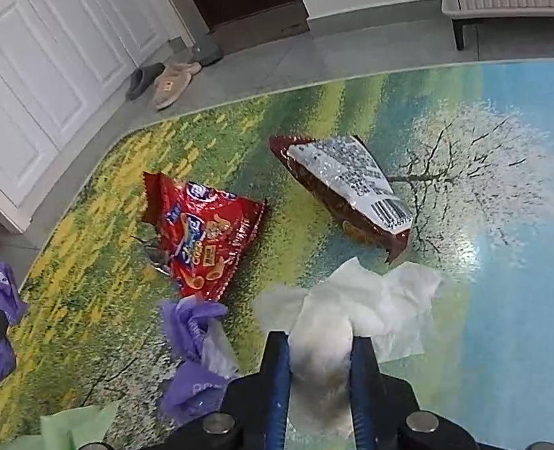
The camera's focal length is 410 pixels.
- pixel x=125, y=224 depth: 33cm
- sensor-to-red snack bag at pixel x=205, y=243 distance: 23cm
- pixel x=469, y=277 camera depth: 17cm
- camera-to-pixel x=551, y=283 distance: 15cm
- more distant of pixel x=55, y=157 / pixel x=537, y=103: pixel x=55, y=157
